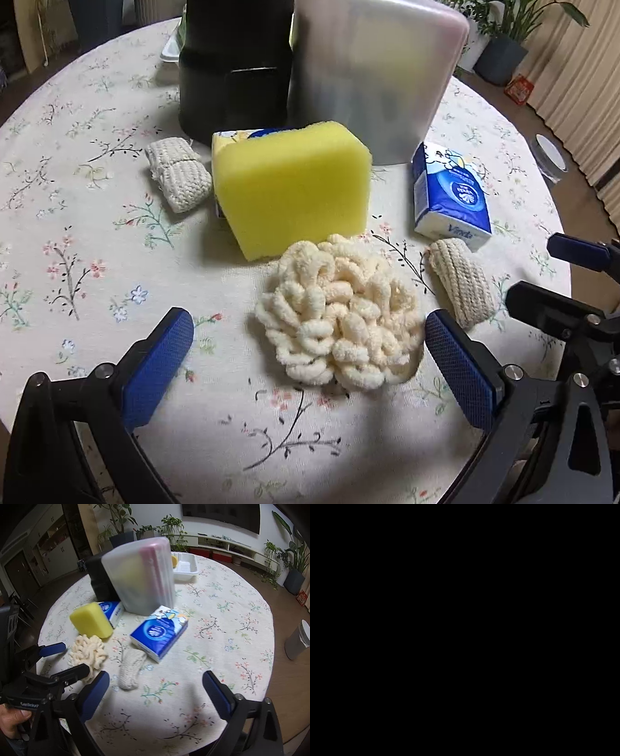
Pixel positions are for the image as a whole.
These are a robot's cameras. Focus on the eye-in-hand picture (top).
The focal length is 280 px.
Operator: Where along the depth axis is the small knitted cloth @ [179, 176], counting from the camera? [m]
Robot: 0.137
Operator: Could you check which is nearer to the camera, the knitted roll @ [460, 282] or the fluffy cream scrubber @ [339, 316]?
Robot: fluffy cream scrubber
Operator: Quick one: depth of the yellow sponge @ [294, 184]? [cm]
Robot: 10.8
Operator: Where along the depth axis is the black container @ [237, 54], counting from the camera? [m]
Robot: 0.129
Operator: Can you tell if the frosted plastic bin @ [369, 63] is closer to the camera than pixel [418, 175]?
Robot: yes
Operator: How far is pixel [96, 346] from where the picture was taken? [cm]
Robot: 10.3
